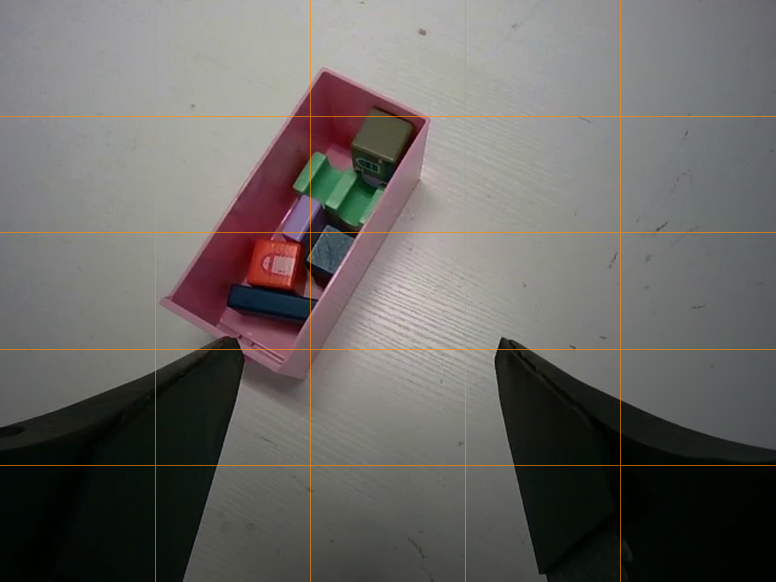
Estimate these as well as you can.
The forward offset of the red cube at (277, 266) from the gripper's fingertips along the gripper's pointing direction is 11.9 centimetres.
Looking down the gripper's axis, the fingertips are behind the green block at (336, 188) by 16.7 centimetres.
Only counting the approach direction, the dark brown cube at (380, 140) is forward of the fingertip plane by 16.6 centimetres.
